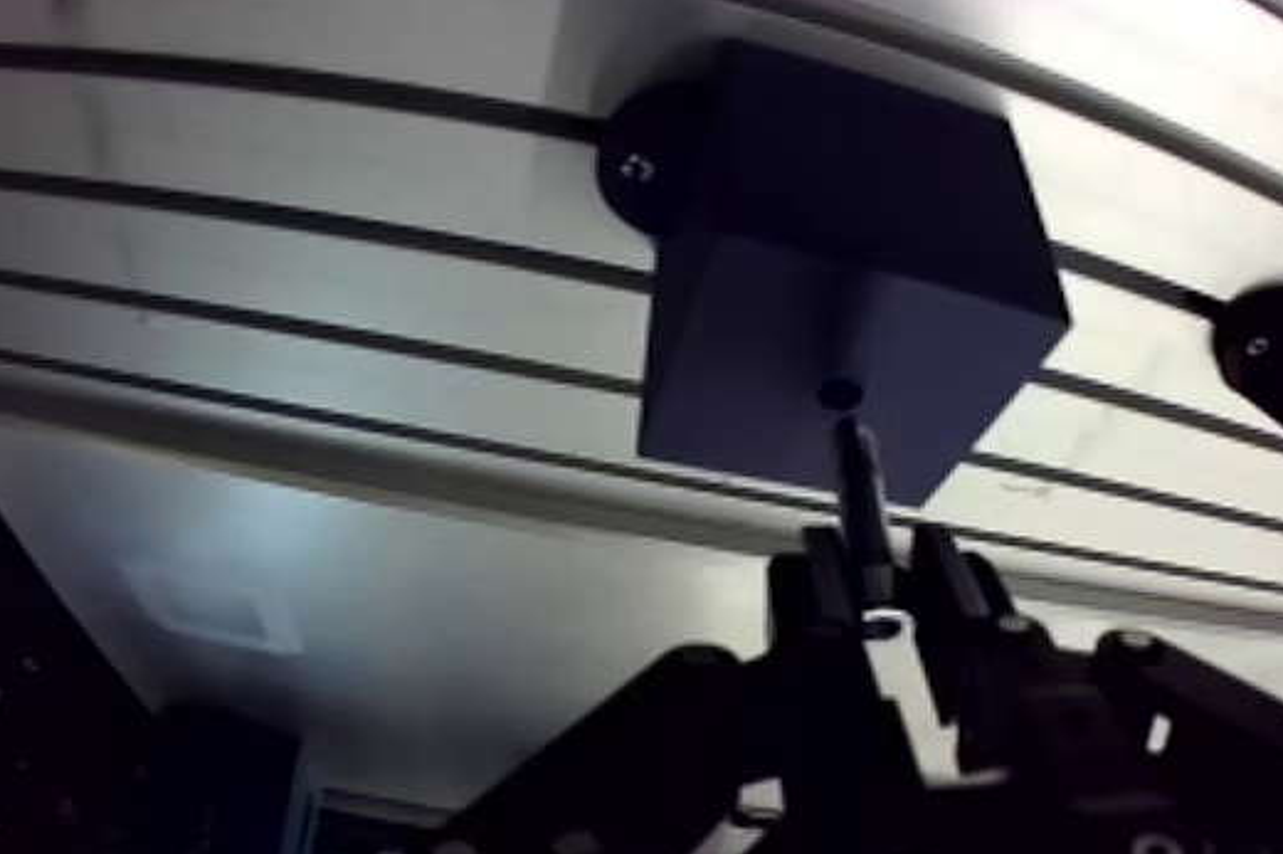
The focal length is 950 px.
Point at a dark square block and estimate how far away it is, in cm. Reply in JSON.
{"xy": [852, 240], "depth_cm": 17.5}
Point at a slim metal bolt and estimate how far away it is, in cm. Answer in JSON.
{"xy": [859, 477], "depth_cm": 18.6}
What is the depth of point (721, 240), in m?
0.167
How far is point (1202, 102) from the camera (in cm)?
20.4
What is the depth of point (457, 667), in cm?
50.6
